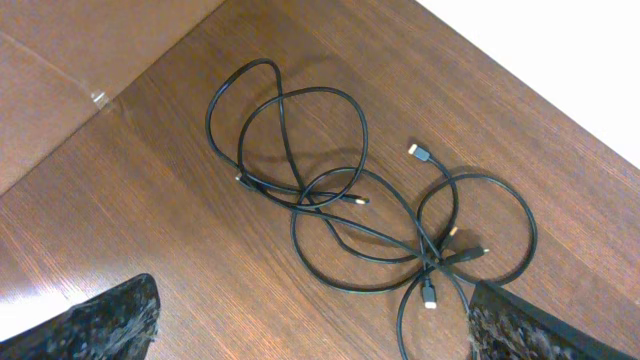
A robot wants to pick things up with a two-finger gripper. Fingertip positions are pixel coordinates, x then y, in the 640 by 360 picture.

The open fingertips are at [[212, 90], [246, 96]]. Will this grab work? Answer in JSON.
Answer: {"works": true}

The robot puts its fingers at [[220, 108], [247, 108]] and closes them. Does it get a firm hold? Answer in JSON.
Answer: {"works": false, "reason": "finger_hits_object"}

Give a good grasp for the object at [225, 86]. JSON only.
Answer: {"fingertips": [[211, 95], [237, 103]]}

